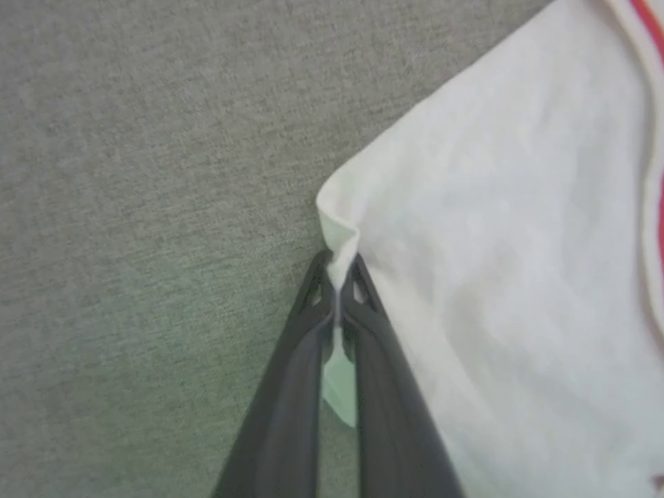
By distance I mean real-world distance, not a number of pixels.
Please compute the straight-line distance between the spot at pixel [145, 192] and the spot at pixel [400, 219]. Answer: 2.8 inches.
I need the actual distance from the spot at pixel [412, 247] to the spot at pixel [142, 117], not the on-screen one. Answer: 3.2 inches.
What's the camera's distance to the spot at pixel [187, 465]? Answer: 3.9 inches.
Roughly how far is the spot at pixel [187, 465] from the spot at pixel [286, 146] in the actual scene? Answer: 3.8 inches.
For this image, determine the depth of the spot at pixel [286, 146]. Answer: 3.3 inches.
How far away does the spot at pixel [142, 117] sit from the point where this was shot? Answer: 3.3 inches.
